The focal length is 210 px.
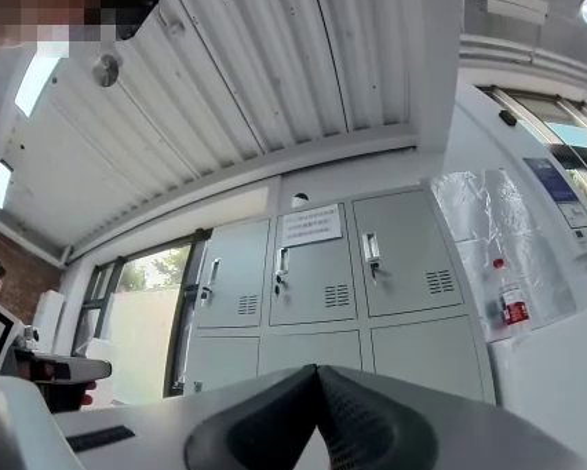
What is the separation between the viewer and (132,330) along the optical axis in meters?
1.942

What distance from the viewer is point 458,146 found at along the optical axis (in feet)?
4.401

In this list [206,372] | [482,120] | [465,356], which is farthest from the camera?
[482,120]

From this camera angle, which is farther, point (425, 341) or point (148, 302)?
point (148, 302)

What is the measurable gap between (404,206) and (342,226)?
0.226 metres

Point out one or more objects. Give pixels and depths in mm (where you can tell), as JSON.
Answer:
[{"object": "bottle", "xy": [510, 295]}, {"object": "lockers", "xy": [401, 272], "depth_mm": 533}]

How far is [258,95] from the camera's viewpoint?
4.708ft

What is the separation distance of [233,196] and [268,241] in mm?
1221

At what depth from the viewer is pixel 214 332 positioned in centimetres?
63.7

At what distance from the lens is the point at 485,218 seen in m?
0.583

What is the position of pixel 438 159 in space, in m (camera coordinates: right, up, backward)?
(1.069, 0.604, -1.330)

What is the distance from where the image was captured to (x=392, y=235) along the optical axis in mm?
609

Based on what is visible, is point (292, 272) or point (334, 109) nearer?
point (292, 272)

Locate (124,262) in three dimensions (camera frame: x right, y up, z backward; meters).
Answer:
(-2.582, -0.342, -2.745)

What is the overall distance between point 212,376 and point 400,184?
147.7cm

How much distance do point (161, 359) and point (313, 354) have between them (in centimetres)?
189.2

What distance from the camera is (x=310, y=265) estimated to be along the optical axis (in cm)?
65.2

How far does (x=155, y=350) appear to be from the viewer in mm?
1675
